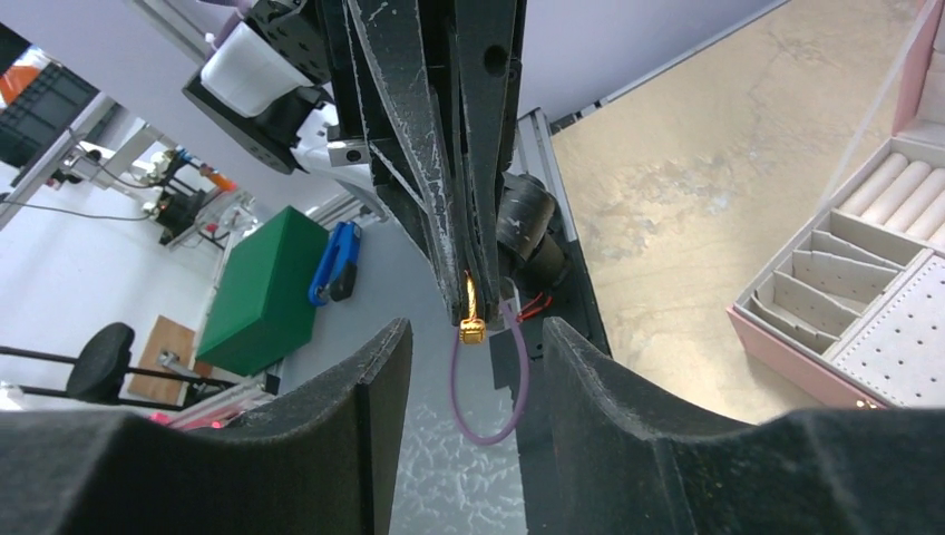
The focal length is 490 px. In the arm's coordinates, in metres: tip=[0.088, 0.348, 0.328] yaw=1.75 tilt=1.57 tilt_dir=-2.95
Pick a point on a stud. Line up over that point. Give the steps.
Stud: at (473, 324)
Going straight down, the gripper lands at: (476, 324)
Error right in the image ~ 0.002 m
Error up in the image ~ -0.002 m
Image right, in the arm's axes = (cos(yaw), sin(yaw)) = (cos(1.75), sin(1.75)) = (-0.178, 0.984)
Image up, in the arm's axes = (-sin(yaw), cos(yaw)) = (-0.984, -0.178)
Move = error right * image right + error up * image up = 0.002 * (-0.178, 0.984) + (-0.002) * (-0.984, -0.178) = (0.002, 0.002) m
New position = tip + move = (0.088, 0.348) + (0.002, 0.002) = (0.090, 0.350) m
Length of the move = sqrt(0.002**2 + 0.002**2) = 0.003 m
Lined up before the move (within 0.02 m)? 0.003 < 0.02, so yes
